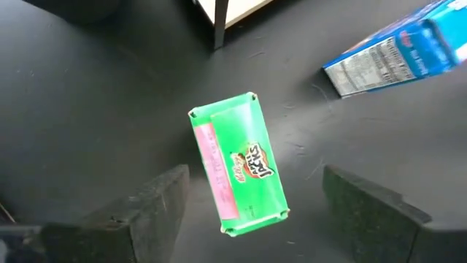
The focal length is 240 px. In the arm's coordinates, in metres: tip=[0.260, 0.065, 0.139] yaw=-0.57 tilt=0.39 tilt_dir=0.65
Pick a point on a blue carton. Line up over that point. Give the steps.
Blue carton: pixel (416, 50)
Where the gripper would land: (247, 168)
Offset right in the image ≈ 0.117 m
Offset up in the image ≈ 0.075 m
Image right, in the arm's axes = (cos(yaw), sin(yaw)) = (cos(-0.57), sin(-0.57)) = (0.842, -0.540)
Image up, in the arm's axes = (-sin(yaw), cos(yaw)) = (0.540, 0.842)
Move = offset right × image right + offset up × image up = 0.117 × (0.842, -0.540) + 0.075 × (0.540, 0.842) = (0.139, 0.000) m
New position = tip + move = (0.260, 0.065) + (0.139, 0.000) = (0.399, 0.065) m
Distance to move = √(0.139² + 0.000²) = 0.139 m
Lined up before moving (within 0.02 m)? 0.139 ≥ 0.02, so no
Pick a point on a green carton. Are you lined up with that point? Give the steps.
Green carton: pixel (228, 121)
Where the gripper would land: (247, 168)
Offset right in the image ≈ -0.011 m
Offset up in the image ≈ 0.026 m
Image right, in the arm's axes = (cos(yaw), sin(yaw)) = (cos(-0.57), sin(-0.57)) = (0.842, -0.540)
Image up, in the arm's axes = (-sin(yaw), cos(yaw)) = (0.540, 0.842)
Move = offset right × image right + offset up × image up = -0.011 × (0.842, -0.540) + 0.026 × (0.540, 0.842) = (0.005, 0.028) m
New position = tip + move = (0.260, 0.065) + (0.005, 0.028) = (0.265, 0.093) m
Distance to move = √(0.005² + 0.028²) = 0.028 m
Lined up (within 0.02 m)? 0.028 ≥ 0.02, so no
